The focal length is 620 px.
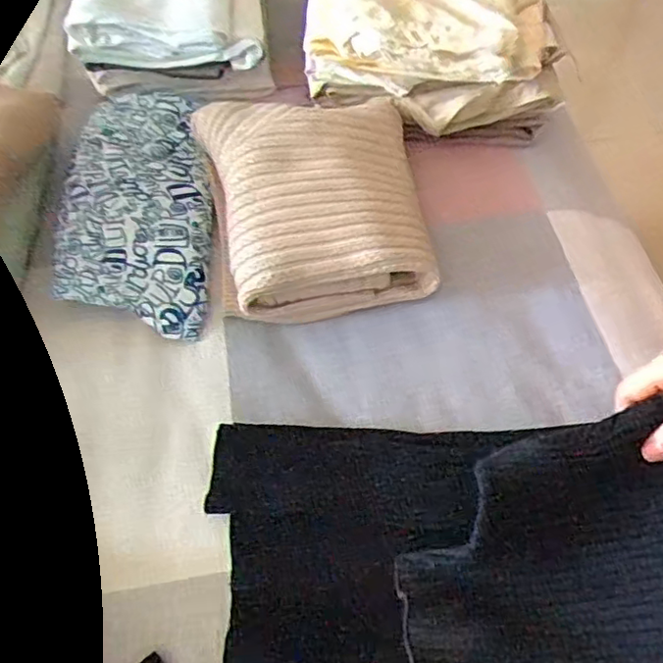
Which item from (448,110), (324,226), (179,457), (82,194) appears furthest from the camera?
(448,110)

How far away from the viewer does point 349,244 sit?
0.489m

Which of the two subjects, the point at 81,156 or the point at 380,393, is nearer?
the point at 380,393

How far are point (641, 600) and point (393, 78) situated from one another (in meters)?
0.478

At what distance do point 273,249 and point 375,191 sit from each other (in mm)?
106

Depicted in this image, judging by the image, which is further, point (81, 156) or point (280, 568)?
point (81, 156)

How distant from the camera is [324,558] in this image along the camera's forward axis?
0.407m

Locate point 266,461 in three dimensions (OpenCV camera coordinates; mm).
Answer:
(-45, 91, 436)

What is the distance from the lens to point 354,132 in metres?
0.571

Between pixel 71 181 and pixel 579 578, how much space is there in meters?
0.516

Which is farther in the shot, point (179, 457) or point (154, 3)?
point (154, 3)

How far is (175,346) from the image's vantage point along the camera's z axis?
0.504 metres

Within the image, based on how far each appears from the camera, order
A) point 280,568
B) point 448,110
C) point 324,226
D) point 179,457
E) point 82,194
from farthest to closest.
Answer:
point 448,110
point 82,194
point 324,226
point 179,457
point 280,568

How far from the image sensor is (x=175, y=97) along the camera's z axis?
0.645 metres

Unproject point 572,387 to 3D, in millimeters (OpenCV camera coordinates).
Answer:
(188, 44, 489)

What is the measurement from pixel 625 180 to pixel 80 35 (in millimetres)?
1624

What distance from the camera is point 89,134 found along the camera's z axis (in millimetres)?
602

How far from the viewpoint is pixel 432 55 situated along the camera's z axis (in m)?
0.557

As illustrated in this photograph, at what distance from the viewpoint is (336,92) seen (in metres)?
0.610

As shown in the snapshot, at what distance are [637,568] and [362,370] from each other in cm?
22.6

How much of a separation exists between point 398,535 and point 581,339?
0.761ft

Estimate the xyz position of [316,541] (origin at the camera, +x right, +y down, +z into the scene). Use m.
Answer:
(-0.010, 0.139, 0.413)

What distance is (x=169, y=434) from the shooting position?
0.467m
